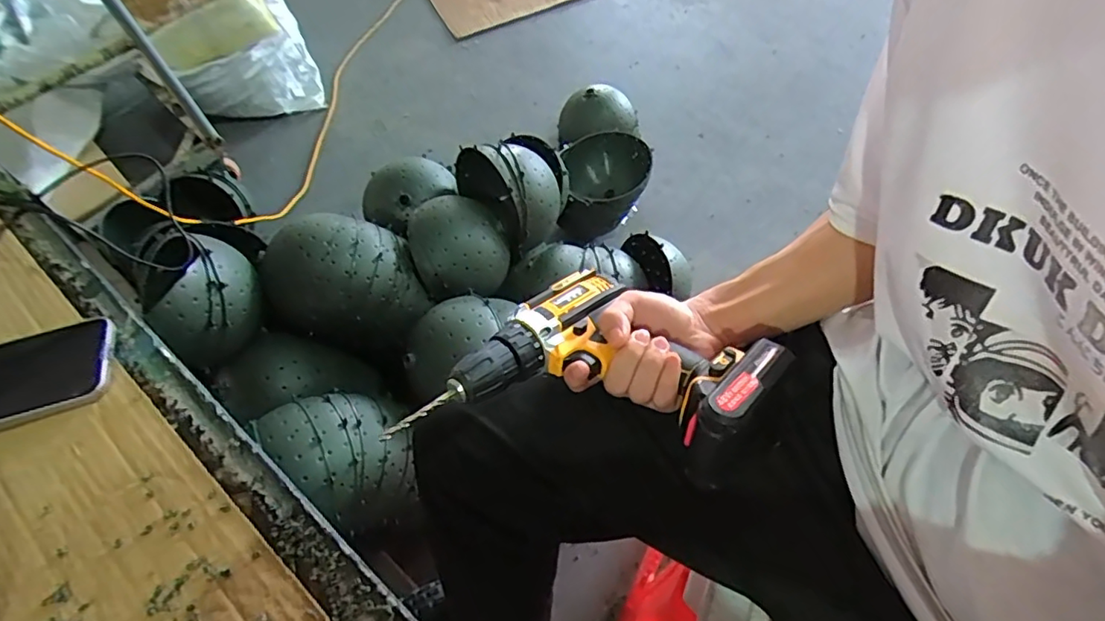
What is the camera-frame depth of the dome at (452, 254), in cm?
102.4
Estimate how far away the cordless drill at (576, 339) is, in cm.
42.5
